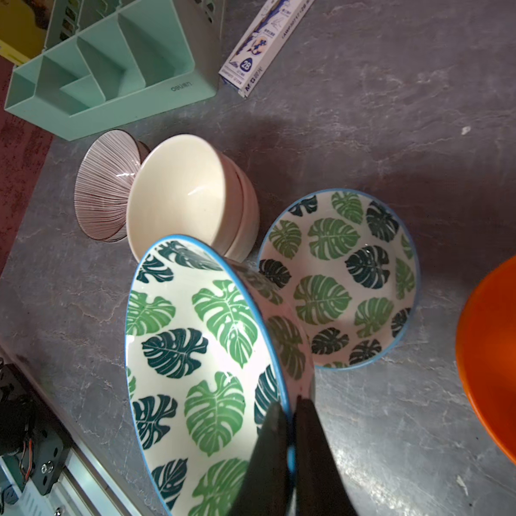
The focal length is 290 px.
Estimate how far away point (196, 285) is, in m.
0.16
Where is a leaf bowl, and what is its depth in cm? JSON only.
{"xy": [337, 255], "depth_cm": 24.1}
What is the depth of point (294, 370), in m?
0.09
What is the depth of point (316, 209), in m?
0.23
